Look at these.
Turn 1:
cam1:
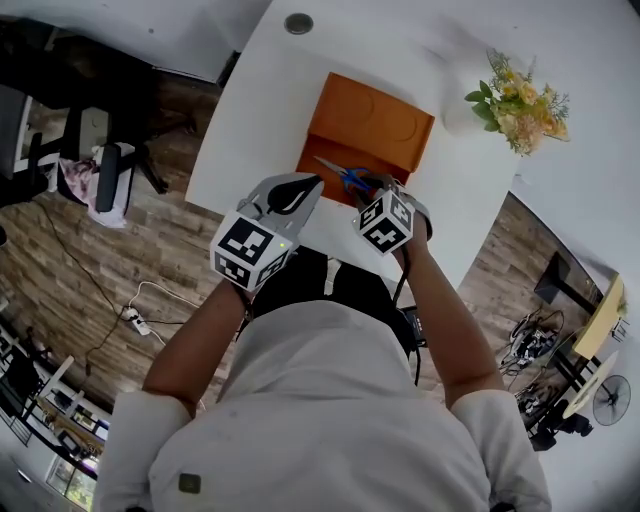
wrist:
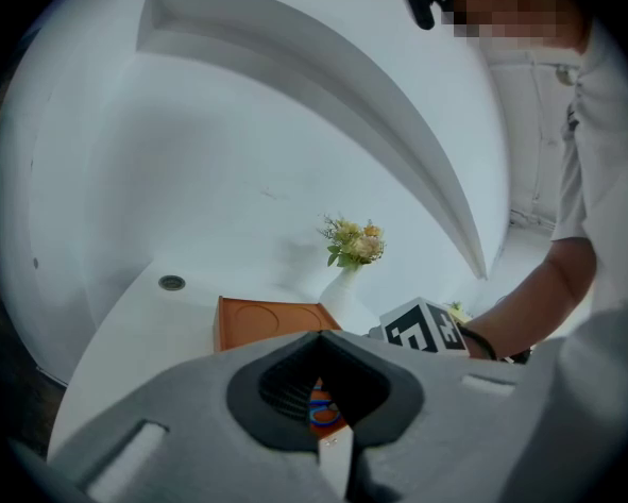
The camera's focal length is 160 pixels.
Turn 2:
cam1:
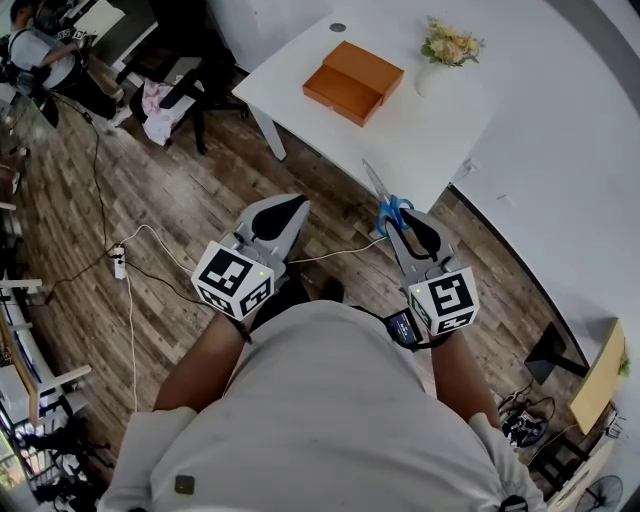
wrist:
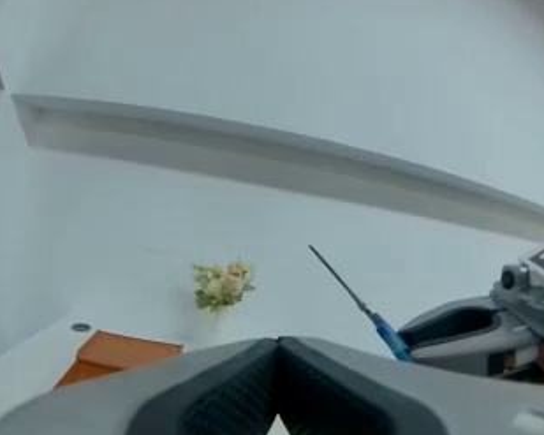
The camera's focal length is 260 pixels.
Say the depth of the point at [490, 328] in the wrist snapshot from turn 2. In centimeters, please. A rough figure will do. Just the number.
16
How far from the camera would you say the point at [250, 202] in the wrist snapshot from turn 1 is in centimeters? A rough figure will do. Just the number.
44
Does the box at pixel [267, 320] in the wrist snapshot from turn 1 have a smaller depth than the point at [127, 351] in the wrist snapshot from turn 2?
Yes.
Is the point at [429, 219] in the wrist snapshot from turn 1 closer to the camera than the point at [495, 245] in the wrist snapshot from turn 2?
Yes.
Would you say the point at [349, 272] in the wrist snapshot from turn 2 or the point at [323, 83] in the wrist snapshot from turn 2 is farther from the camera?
point at [349, 272] in the wrist snapshot from turn 2
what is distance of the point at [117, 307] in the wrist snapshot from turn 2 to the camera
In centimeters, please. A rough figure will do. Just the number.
85
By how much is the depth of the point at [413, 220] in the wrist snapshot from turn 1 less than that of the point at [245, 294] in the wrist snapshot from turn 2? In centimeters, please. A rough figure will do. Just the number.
16
